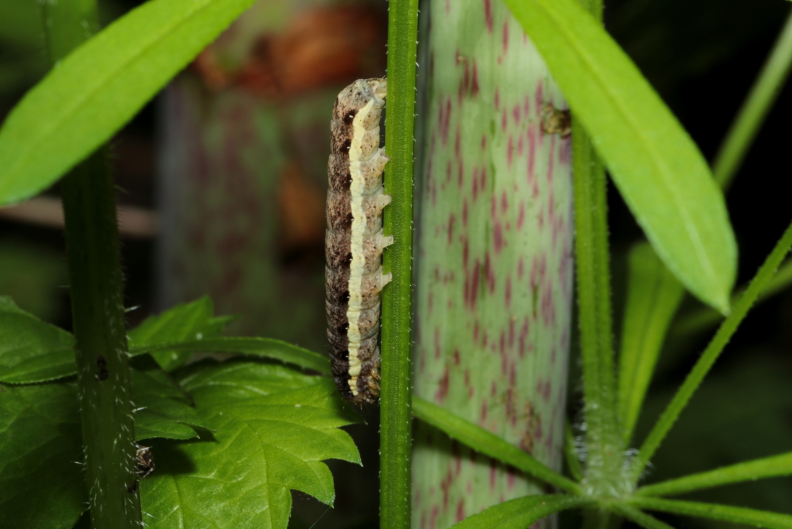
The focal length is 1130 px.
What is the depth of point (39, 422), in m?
0.09
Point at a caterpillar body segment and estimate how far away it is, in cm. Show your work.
Position in the image: (356, 238)
Opposite edges: (353, 400), (358, 81)
Size in the image = √((358 - 353)² + (400 - 81)²) = 319 px
Physical size ≈ 3.1 cm
Depth = focal length · physical size / size in the image = 1130 · 3.1 / 319 = 11.0 cm
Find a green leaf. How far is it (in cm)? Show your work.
Position in the image: (644, 330)
Opposite edges: (625, 442), (655, 253)
Size in the image = √((655 - 625)² + (442 - 253)²) = 191 px
Physical size ≈ 1.9 cm
Depth = focal length · physical size / size in the image = 1130 · 1.9 / 191 = 11.2 cm
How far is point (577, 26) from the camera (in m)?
0.07
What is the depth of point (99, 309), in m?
0.08
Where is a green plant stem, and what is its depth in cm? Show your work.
Position in the image: (594, 313)
Opposite edges: (575, 123), (604, 487)
Size in the image = √((604 - 575)² + (487 - 123)²) = 365 px
Physical size ≈ 3.2 cm
Depth = focal length · physical size / size in the image = 1130 · 3.2 / 365 = 9.9 cm
